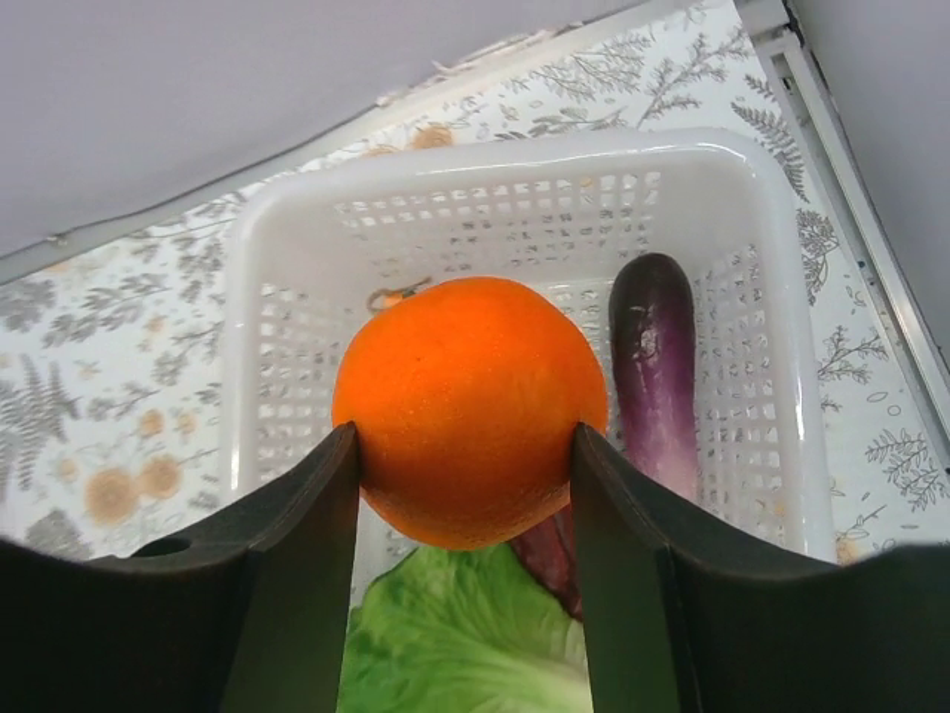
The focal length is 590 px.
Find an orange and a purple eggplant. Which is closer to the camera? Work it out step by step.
Orange: at (466, 385), depth: about 13.1 cm
Purple eggplant: at (650, 296), depth: about 30.8 cm
Compare the depths: 13.1 < 30.8
Closer to the camera: orange
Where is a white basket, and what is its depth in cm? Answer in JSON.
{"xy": [552, 214], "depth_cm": 30.1}
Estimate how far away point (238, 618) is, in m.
0.066
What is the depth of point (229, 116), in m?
0.384
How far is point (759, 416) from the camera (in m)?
0.264
